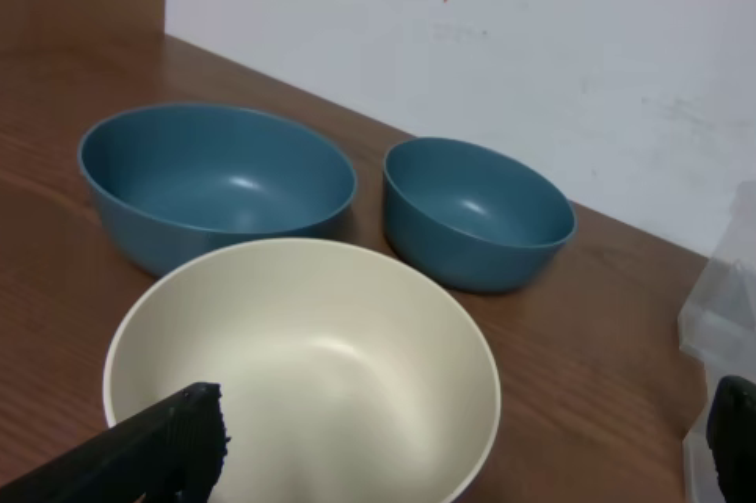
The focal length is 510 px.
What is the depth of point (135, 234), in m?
0.281
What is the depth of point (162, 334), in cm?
23.7
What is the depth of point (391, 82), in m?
0.626
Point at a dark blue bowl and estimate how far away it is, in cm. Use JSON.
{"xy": [479, 218], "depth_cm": 50.1}
